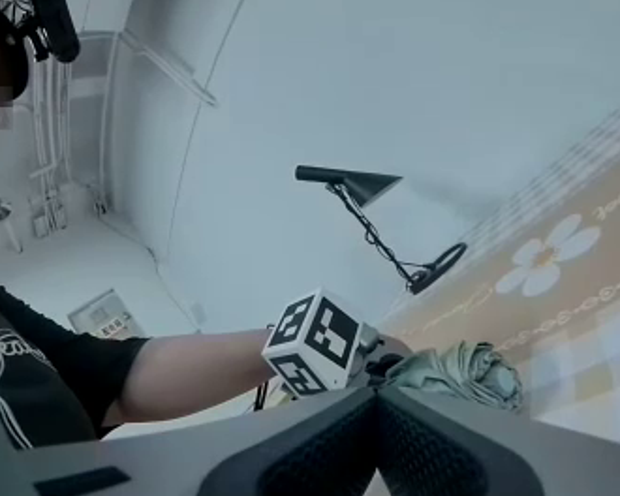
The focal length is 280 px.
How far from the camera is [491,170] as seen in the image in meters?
0.78

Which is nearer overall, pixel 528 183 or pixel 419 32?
pixel 528 183

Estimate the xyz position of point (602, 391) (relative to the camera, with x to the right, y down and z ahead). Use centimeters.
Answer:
(20.3, 10.8, 12.2)

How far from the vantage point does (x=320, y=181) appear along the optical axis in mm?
834

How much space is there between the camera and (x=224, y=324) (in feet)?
7.69

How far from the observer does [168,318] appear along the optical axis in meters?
2.47

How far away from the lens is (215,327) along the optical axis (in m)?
2.49

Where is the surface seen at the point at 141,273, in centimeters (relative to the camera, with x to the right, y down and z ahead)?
(-158.1, 23.1, 258.8)

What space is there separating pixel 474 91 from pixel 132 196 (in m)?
2.74

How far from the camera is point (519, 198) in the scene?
0.64 m

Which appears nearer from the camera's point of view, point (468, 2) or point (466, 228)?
point (468, 2)

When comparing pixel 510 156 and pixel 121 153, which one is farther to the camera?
pixel 121 153

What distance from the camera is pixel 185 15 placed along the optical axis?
51.98 inches

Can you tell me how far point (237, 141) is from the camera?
1424mm

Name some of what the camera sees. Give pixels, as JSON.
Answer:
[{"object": "umbrella", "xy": [459, 374]}]

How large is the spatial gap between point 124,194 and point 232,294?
1.53 meters

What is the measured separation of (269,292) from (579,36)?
185.8 cm

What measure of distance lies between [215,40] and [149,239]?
1904mm
